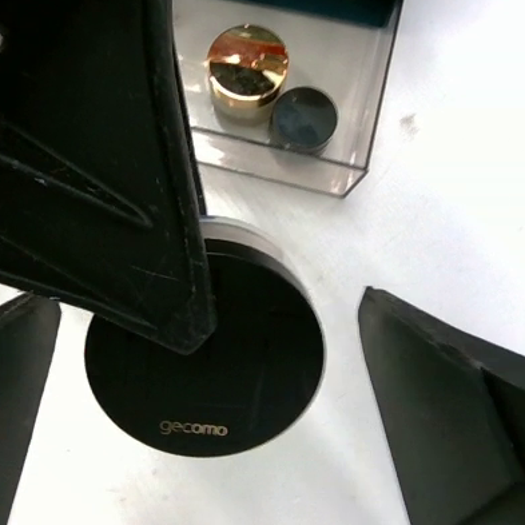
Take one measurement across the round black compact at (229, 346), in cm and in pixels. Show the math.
Actual span ≈ 6.2 cm
Opposite edges: (115, 423), (305, 297)
Apparent span = √((305 - 115)² + (423 - 297)²) = 228 px
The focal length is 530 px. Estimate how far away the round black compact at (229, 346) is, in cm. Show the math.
Depth = focal length · actual span / apparent span = 530 · 6.2 / 228 = 14.4 cm
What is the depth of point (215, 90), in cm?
36.0
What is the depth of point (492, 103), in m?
0.391
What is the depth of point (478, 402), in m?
0.080
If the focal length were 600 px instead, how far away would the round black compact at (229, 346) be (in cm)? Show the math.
Depth = focal length · actual span / apparent span = 600 · 6.2 / 228 = 16.3 cm
